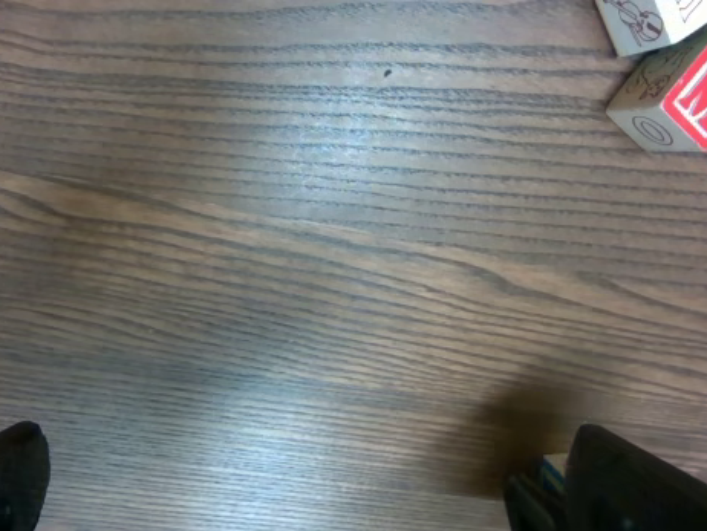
Q: Q: fingertip offset to the block seen at <684, 97> in gripper frame? A rough figure will do.
A: right 147 mm; up 51 mm; forward 128 mm
